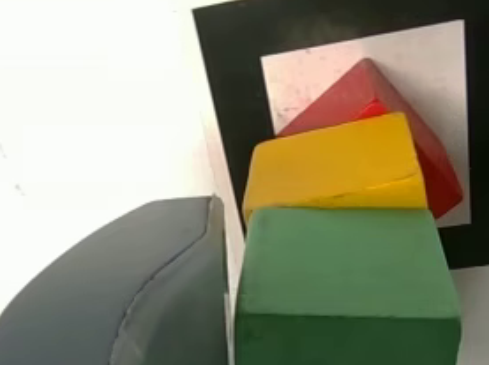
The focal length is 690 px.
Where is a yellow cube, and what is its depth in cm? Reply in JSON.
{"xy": [336, 170], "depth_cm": 15.6}
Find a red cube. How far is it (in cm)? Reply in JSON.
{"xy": [369, 110], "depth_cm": 18.3}
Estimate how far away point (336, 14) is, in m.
0.207
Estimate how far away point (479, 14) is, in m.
0.202
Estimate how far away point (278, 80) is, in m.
0.220
